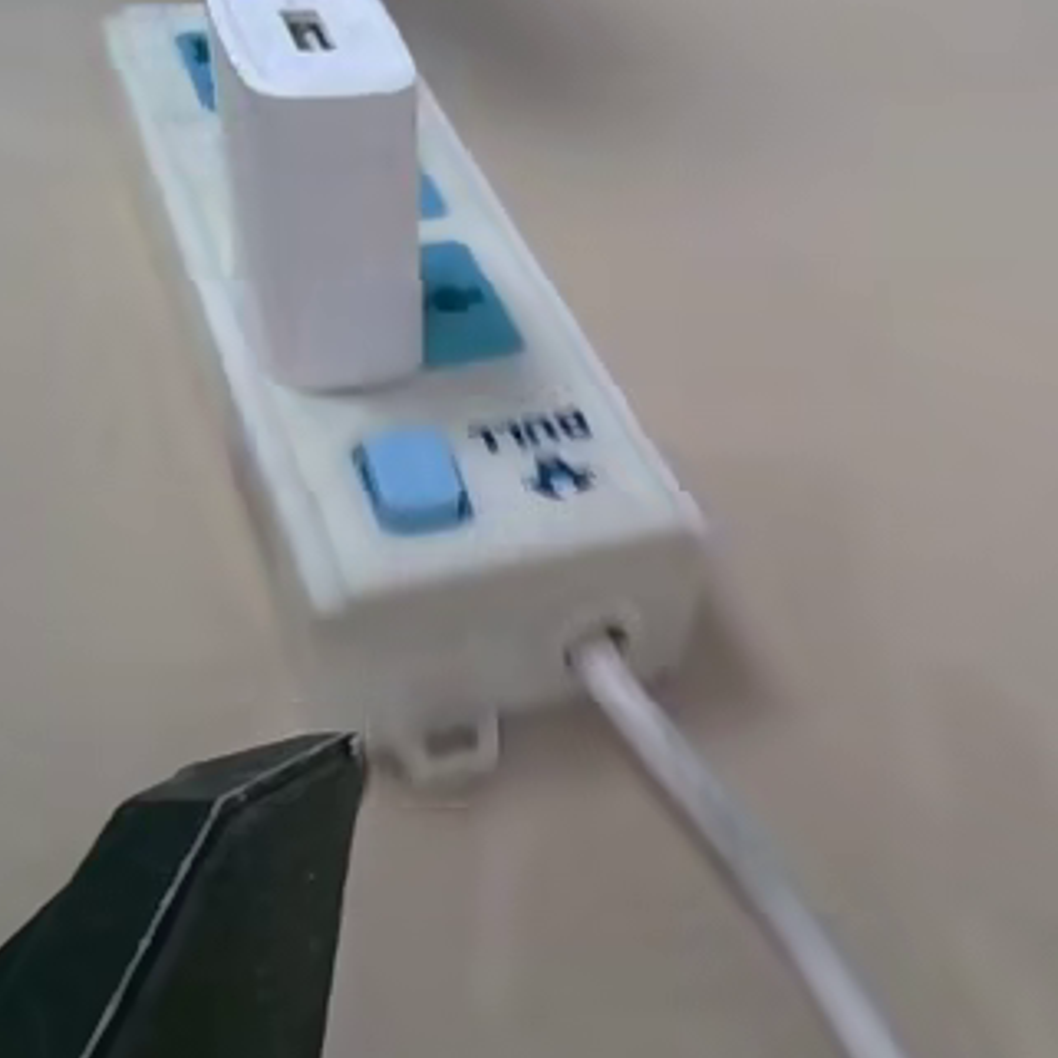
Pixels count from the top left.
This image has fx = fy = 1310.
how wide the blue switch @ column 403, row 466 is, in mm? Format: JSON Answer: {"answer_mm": 13}
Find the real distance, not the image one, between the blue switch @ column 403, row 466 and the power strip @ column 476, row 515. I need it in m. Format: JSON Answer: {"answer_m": 0.01}
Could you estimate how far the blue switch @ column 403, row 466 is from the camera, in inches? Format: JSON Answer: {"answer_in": 7}
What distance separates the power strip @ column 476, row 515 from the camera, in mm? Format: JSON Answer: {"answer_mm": 177}
